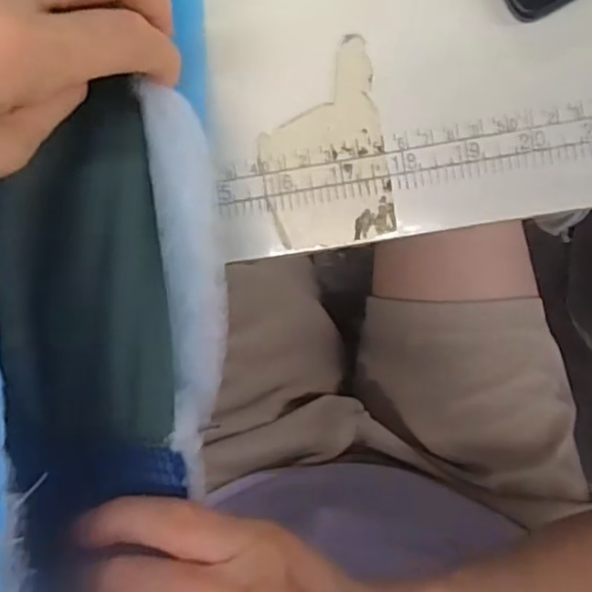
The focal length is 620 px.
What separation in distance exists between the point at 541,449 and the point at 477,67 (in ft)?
0.950

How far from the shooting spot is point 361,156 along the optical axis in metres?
0.247

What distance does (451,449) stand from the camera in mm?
431

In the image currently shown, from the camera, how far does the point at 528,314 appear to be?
0.428 m

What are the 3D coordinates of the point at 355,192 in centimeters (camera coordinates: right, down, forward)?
(2.6, -4.4, 25.1)

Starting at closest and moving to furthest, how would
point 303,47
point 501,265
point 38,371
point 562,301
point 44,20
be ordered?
point 44,20, point 303,47, point 38,371, point 501,265, point 562,301

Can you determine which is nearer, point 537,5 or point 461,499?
point 537,5

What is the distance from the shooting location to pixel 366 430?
1.492 ft

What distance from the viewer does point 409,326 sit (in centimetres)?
44.4

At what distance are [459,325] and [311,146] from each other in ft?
0.721

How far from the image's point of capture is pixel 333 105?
246 mm

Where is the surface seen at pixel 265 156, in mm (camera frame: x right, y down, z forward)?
(-11, -59, 256)

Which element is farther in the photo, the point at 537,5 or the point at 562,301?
the point at 562,301

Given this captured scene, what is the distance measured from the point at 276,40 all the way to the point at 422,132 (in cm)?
7.2

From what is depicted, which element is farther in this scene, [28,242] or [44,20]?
[28,242]

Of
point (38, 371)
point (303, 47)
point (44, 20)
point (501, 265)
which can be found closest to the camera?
point (44, 20)

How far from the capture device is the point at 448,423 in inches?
17.01

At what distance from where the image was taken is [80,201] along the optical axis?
0.258m

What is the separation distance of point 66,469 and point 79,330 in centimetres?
5.0

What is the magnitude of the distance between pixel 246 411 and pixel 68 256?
0.226 meters

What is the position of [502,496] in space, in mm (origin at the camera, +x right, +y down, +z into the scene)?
(142, 132, 423)

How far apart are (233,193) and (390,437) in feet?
0.829

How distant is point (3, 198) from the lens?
10.50 inches
